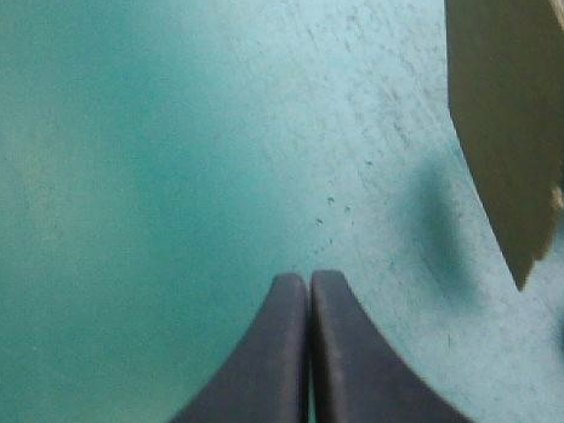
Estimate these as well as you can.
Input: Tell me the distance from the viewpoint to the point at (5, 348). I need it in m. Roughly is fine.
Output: 0.35 m
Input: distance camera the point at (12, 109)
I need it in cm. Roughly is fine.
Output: 38 cm
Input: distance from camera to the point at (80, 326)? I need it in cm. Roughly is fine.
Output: 34 cm
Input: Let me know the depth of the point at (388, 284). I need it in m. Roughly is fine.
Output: 0.32 m
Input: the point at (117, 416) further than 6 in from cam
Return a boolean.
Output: true
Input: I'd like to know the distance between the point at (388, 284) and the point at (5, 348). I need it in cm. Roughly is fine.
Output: 21 cm
